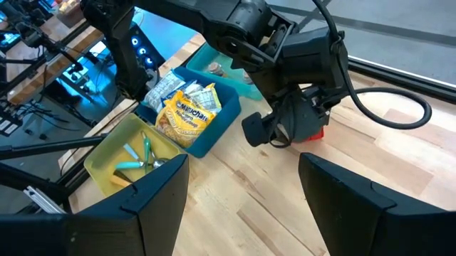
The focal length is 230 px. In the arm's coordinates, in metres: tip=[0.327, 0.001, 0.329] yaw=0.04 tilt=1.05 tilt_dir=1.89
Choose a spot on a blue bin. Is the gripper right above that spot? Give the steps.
Blue bin: pixel (200, 148)
Going straight down, the gripper lands at: (329, 254)
Gap right in the image: about -0.219 m
Gap up in the image: about 0.220 m
Image right, in the arm's axes = (cos(yaw), sin(yaw)) = (cos(0.04), sin(0.04)) = (0.999, 0.040)
Image up, in the arm's axes = (-sin(yaw), cos(yaw)) = (-0.040, 0.999)
Move = gap right * image right + gap up * image up = -0.219 * (0.999, 0.040) + 0.220 * (-0.040, 0.999) = (-0.228, 0.211) m
New position = tip + move = (0.327, 0.001) + (-0.228, 0.211) = (0.099, 0.212) m
Distance to move = sqrt((-0.228)^2 + 0.211^2) = 0.311 m
Lined up (within 0.02 m)? 0.311 >= 0.02, so no
